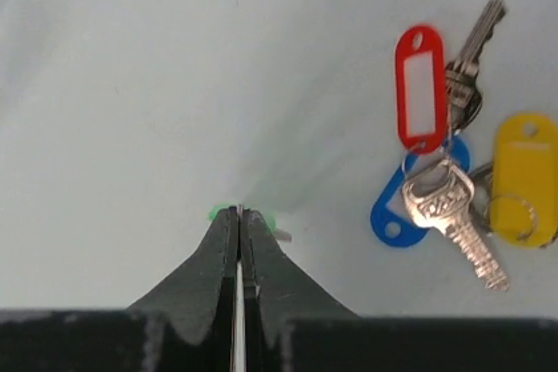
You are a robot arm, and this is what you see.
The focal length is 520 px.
Query: Reading the photo as a north-up map, which of the yellow-tagged key at [529, 142] or the red-tagged key at [420, 59] would you reach first when walking in from its northern edge?
(A) the red-tagged key
(B) the yellow-tagged key
Result: (A) the red-tagged key
Query: From the camera's view, a person staring at the yellow-tagged key at [529, 142] hears 'look at the red-tagged key at [420, 59]'. Which way do they turn, right or left?
(A) right
(B) left
Result: (B) left
